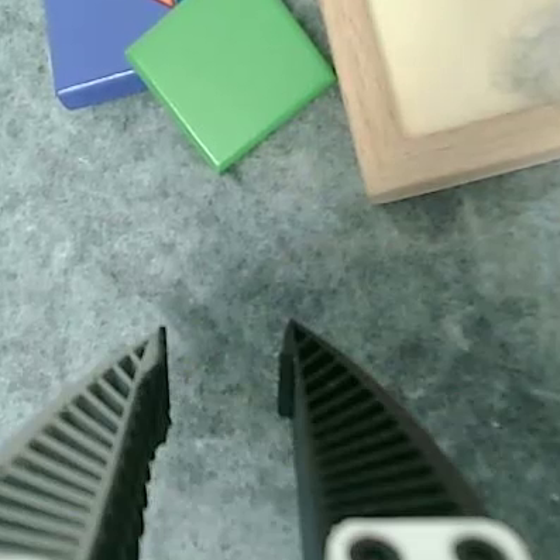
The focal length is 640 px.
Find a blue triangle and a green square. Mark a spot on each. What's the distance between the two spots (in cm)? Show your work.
Blue triangle: pixel (98, 16), depth ≈ 16.0 cm
Green square: pixel (229, 59), depth ≈ 14.3 cm
Difference across the image ≈ 3.7 cm
Depth difference = 16.0 - 14.3 = 1.7 cm
Distance = sqrt(difference across the image^2 + depth difference^2) = sqrt(3.7^2 + 1.7^2) = 4.1 cm
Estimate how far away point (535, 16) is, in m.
0.136
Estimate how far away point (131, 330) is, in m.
0.152
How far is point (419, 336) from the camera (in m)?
0.136
